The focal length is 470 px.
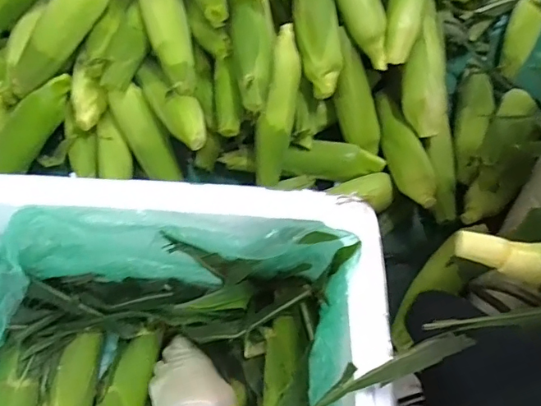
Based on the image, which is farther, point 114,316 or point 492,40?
point 492,40

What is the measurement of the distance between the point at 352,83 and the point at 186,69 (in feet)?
0.786

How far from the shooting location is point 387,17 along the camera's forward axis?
27.16 inches

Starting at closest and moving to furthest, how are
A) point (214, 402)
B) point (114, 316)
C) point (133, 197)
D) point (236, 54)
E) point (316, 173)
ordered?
1. point (133, 197)
2. point (214, 402)
3. point (114, 316)
4. point (236, 54)
5. point (316, 173)

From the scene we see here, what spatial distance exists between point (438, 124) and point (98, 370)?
572mm

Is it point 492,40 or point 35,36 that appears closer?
point 35,36

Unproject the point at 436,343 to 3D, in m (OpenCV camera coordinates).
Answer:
(0.107, 0.091, 0.305)

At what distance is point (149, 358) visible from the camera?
0.570 metres

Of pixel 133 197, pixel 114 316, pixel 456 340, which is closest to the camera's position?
pixel 456 340

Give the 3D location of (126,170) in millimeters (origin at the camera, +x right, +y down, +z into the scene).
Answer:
(-214, -48, 706)

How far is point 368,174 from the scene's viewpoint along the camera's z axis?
0.727m

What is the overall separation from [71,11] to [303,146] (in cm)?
37.5

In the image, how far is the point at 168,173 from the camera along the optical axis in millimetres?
711

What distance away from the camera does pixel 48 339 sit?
22.67 inches

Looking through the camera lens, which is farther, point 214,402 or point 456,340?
point 214,402

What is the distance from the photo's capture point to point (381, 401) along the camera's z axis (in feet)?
1.128

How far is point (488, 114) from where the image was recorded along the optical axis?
0.739m

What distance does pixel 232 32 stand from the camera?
0.648m

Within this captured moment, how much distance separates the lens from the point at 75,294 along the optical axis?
0.565 meters

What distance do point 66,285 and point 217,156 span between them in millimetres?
291

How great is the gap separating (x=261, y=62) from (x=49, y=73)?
0.311 metres

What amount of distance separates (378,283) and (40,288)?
390 millimetres

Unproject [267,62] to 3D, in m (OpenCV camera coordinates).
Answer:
(-0.004, -0.191, 0.646)
